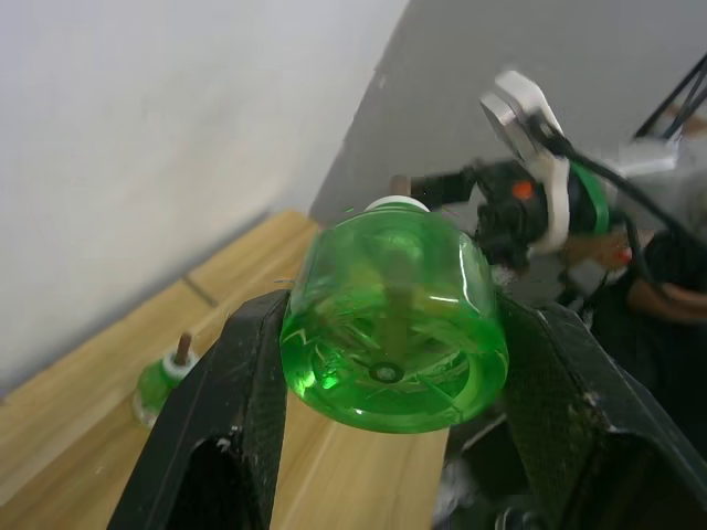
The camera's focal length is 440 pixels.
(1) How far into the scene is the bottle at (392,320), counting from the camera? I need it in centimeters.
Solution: Its depth is about 8.0 centimeters.
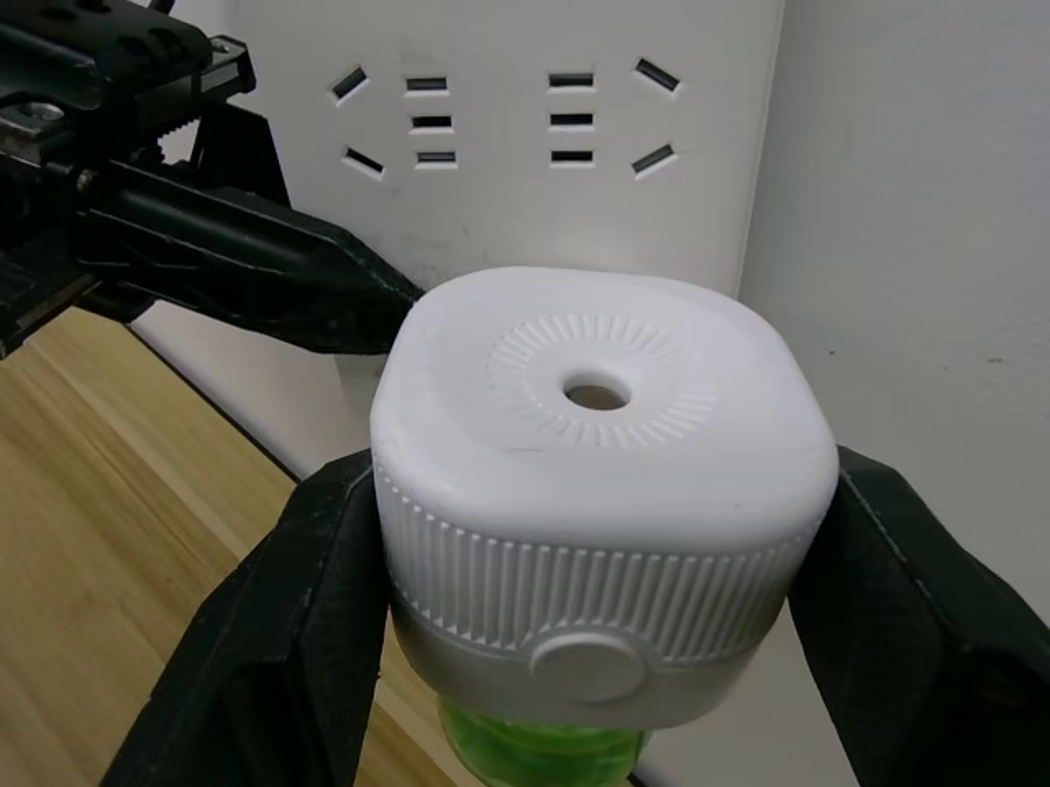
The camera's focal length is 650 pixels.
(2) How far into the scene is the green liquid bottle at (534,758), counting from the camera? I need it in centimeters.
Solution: Its depth is about 10.2 centimeters.
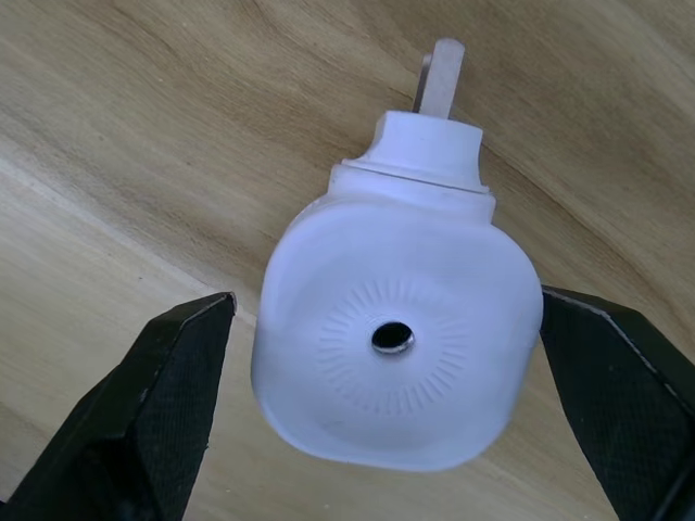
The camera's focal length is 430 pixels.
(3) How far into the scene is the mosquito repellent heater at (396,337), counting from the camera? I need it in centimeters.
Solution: Its depth is about 8.8 centimeters.
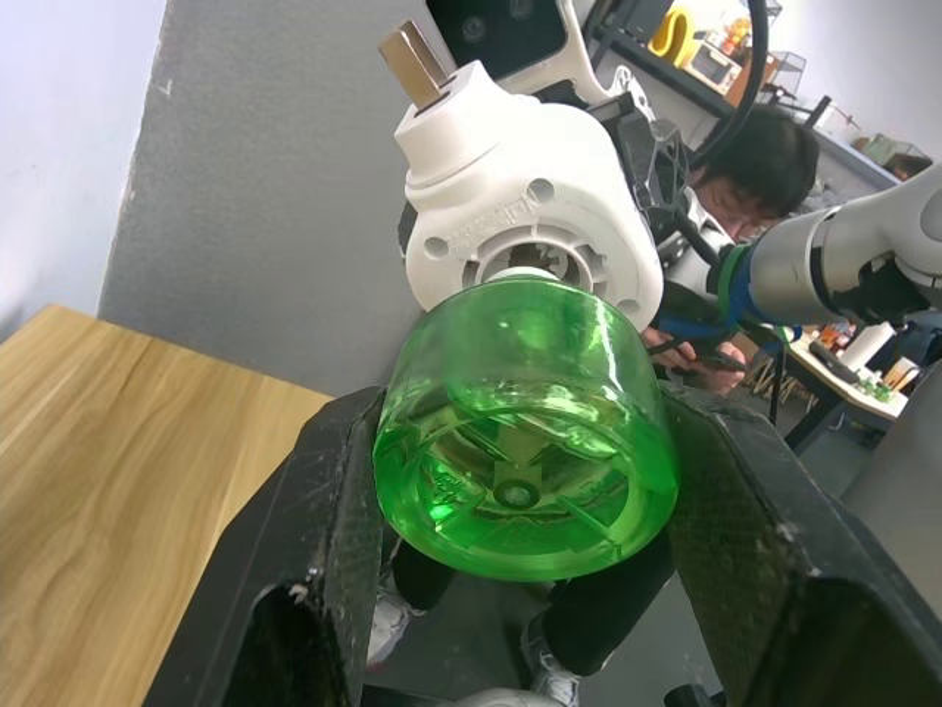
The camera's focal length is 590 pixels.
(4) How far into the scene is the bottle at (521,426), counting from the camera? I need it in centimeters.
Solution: Its depth is about 8.0 centimeters.
